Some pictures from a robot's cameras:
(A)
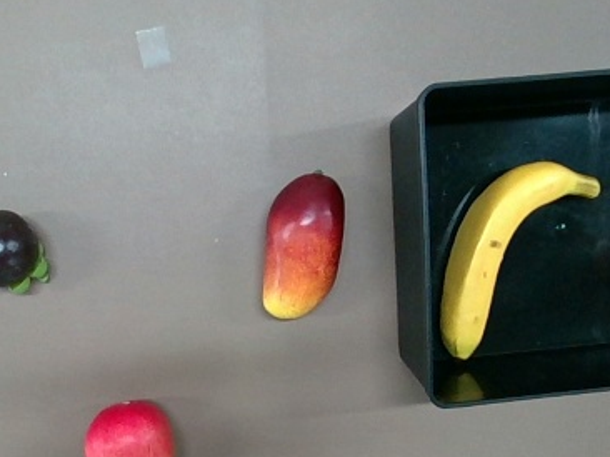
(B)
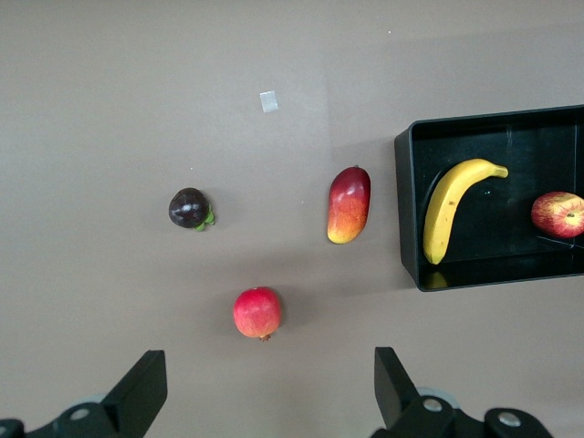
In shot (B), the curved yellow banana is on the right.
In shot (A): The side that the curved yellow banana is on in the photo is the right.
